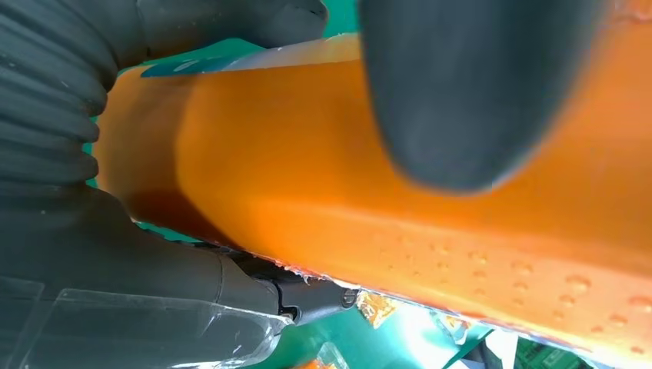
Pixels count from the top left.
Which is the closer of the two, pixel column 443, row 336 or pixel column 389, row 313?
Options: pixel column 389, row 313 | pixel column 443, row 336
pixel column 389, row 313

Need depth of pixel column 440, row 334 from the camera.
Options: 50.9 inches | 5.0 inches | 10.8 inches | 23.5 inches
23.5 inches

Say the depth of pixel column 500, row 340.
Options: 54.7 inches | 16.7 inches | 30.2 inches | 9.2 inches
30.2 inches

Guess how far pixel column 461, row 332 is from the lens.
Options: 29.8 inches | 18.5 inches | 48.0 inches
18.5 inches

How far is pixel column 291, row 334 from me, looking through this camera?
Options: 15.1 inches | 7.0 inches
15.1 inches

Any idea how far pixel column 443, row 336 is from pixel column 500, row 340?
Options: 21.5 inches | 10.5 inches
10.5 inches

